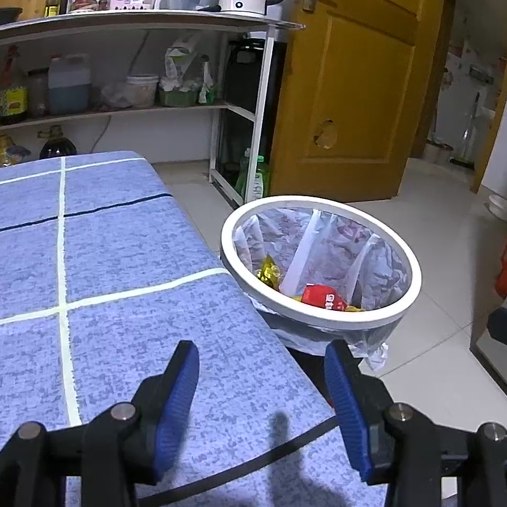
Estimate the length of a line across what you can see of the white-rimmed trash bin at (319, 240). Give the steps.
Physical size ≈ 21.8 cm
Edge pixels: (222, 227), (401, 318)
Apparent size = √((401 − 222)² + (318 − 227)²) = 201 px
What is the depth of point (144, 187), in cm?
39.2
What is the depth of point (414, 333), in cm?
83.7
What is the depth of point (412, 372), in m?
0.722
